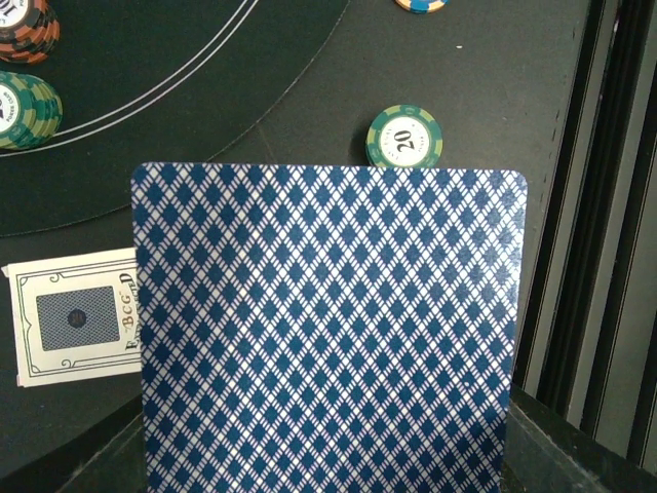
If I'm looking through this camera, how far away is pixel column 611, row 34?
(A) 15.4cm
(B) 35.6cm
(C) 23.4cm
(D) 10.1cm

(C)

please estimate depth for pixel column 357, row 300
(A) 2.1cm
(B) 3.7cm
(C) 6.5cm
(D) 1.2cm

(C)

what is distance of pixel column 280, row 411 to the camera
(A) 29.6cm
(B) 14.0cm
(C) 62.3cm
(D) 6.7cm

(D)

